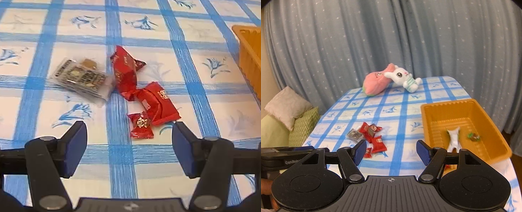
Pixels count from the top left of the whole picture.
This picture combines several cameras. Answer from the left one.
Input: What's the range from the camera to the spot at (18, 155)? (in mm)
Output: About 92 mm.
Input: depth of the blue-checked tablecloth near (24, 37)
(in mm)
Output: About 426 mm.
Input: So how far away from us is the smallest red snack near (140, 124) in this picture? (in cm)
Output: About 32.3 cm.
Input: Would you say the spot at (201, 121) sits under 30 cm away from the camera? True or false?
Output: False.
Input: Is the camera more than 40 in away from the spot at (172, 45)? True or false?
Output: False.
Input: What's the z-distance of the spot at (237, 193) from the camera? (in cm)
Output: About 28.6 cm.
